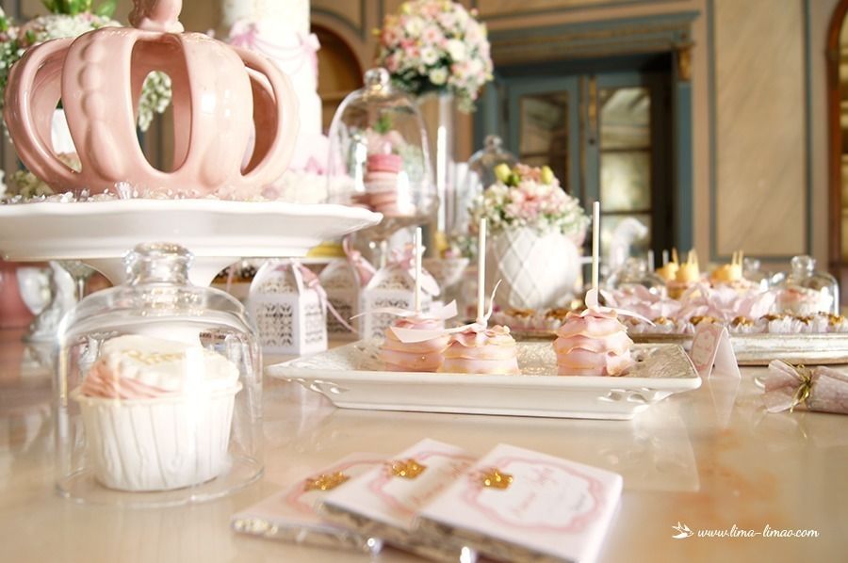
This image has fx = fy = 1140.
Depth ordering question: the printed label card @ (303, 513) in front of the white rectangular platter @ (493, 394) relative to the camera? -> yep
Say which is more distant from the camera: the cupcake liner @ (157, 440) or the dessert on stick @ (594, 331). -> the dessert on stick
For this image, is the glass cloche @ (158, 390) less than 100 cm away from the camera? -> yep
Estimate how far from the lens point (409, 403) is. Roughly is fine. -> 69 cm
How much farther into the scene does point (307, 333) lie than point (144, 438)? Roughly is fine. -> 45 cm
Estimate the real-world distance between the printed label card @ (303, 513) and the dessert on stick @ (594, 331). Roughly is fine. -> 27 cm
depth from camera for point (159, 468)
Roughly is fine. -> 53 cm
